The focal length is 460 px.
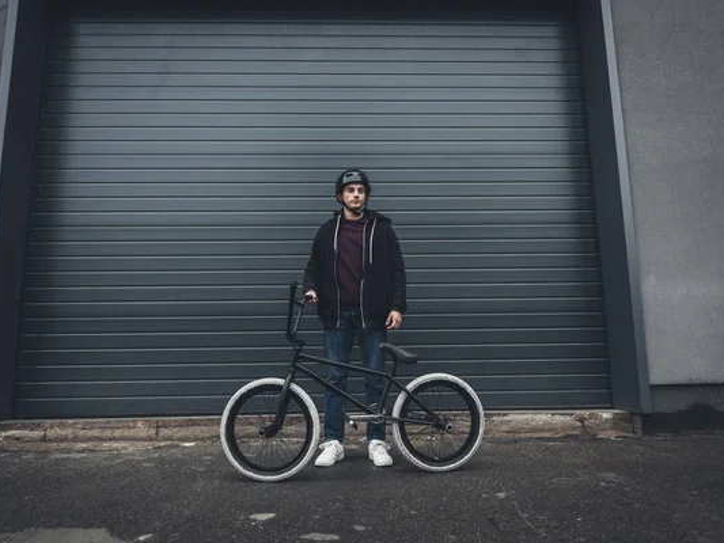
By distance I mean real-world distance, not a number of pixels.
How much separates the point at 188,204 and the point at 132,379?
5.93 feet

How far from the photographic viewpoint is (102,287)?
4.51 meters

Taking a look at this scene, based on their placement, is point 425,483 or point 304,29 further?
point 304,29

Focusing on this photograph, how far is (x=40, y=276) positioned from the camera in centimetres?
446

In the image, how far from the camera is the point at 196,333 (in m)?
4.47

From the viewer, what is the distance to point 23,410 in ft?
13.9

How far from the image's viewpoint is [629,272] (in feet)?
14.0

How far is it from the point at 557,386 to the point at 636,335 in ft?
2.82

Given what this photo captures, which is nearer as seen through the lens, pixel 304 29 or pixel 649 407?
pixel 649 407

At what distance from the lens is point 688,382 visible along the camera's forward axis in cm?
418

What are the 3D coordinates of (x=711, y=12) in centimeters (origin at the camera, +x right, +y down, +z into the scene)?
(354, -263, 466)

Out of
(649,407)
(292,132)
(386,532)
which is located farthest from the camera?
(292,132)

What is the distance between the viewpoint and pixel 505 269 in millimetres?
4719

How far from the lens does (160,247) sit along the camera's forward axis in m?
4.59

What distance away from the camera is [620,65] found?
4.63m

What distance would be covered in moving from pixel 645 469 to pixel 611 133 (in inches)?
120

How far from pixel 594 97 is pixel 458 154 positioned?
1.51 metres

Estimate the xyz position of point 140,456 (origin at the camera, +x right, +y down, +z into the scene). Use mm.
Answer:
(-1794, 1501, 3670)

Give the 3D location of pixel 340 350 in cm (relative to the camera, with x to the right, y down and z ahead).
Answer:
(-17, 61, 351)

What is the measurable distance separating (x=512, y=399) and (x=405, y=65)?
3698mm

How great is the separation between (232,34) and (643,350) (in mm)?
5229

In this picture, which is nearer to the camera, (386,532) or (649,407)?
(386,532)

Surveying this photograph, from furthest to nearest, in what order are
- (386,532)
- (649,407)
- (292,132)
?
(292,132)
(649,407)
(386,532)
